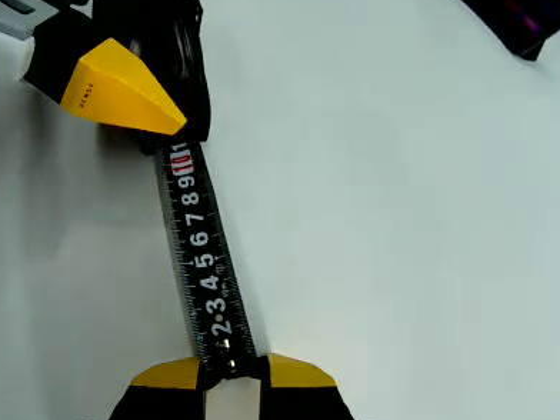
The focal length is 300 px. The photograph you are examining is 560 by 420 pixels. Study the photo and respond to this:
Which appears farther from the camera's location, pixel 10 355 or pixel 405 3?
pixel 405 3

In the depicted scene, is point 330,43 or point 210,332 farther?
point 330,43

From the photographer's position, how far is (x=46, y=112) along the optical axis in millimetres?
160

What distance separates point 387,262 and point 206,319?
96 millimetres

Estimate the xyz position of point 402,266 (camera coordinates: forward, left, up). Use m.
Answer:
(0.151, -0.066, -0.030)

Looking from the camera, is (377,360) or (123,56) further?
(377,360)

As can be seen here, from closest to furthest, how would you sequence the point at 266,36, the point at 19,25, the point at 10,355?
1. the point at 19,25
2. the point at 10,355
3. the point at 266,36

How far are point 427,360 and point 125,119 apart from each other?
18.7 centimetres

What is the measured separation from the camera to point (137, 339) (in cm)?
12.4

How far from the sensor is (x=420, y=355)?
13.7 centimetres

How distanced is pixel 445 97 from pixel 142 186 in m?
0.219

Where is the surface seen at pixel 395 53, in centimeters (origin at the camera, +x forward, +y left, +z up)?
(20.5, -9.5, 12.1)

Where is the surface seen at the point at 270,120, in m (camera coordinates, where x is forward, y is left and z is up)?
(0.171, 0.005, 0.052)

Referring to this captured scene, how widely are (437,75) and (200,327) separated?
24.2 cm

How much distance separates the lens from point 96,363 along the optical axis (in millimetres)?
116

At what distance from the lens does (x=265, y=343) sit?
132 millimetres

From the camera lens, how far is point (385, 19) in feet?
0.724

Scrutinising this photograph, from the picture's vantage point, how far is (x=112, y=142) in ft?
0.511

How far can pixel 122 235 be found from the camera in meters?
0.139

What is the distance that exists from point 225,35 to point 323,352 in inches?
8.36

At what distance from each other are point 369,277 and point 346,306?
1.9 cm

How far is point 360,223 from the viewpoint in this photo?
15.6 cm

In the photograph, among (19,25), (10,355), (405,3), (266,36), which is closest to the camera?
(19,25)
